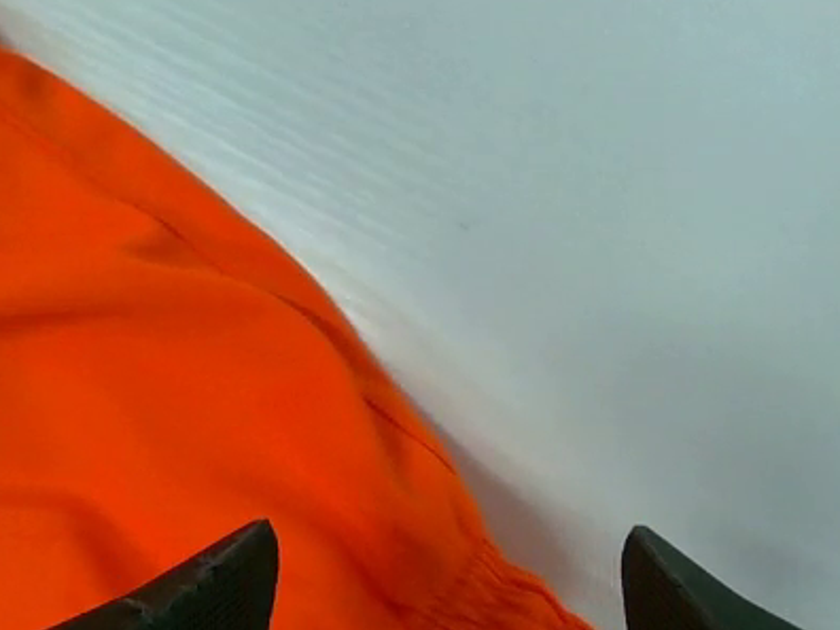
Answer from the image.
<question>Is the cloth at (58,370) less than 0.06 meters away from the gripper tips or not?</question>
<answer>no</answer>
